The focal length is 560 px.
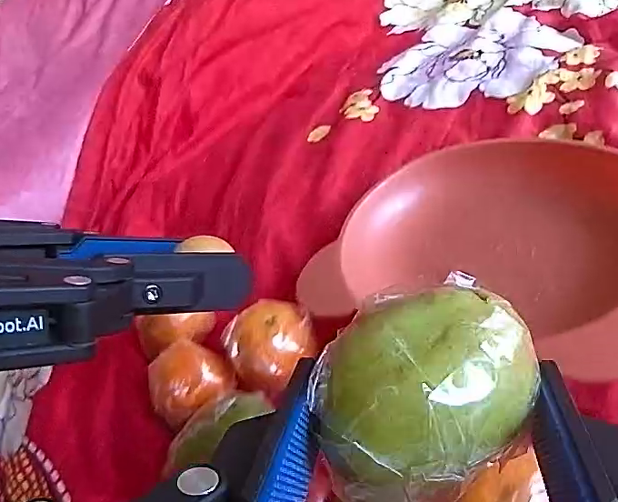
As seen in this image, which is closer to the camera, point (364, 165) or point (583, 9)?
point (364, 165)

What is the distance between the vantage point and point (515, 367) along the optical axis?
0.318ft

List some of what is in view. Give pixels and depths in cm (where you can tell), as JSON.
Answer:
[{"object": "dish", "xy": [514, 229], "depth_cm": 25.6}, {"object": "kiwi", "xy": [205, 243]}]

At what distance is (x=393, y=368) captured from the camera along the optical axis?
0.322ft

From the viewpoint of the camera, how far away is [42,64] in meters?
0.466

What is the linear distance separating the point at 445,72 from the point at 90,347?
0.333 metres

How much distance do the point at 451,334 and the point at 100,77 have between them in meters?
0.434

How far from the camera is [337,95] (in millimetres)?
421

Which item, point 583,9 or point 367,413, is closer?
point 367,413

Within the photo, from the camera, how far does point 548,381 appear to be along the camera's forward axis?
0.329 ft

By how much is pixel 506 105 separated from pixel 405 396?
0.914 ft

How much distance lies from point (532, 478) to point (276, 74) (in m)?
0.403

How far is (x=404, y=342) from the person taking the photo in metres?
0.100

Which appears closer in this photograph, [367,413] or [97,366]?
[367,413]

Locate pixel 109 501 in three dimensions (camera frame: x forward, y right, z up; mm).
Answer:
(228, -97, -113)

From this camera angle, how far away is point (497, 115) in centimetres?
32.4

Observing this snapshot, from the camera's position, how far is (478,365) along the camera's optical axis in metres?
0.095

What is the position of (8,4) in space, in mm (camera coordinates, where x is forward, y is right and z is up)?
(479, -326, 245)
